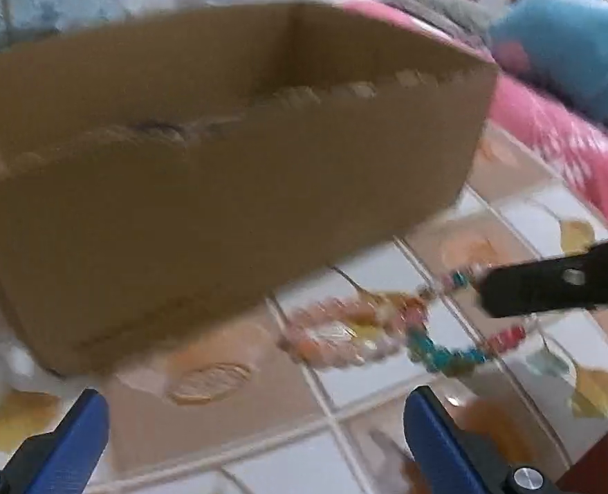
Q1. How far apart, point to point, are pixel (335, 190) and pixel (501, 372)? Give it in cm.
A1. 13 centimeters.

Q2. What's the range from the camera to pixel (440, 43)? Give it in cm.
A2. 27 centimeters.

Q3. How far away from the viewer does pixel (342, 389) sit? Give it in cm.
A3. 19 centimeters.

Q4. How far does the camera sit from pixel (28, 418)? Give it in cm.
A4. 15 centimeters.

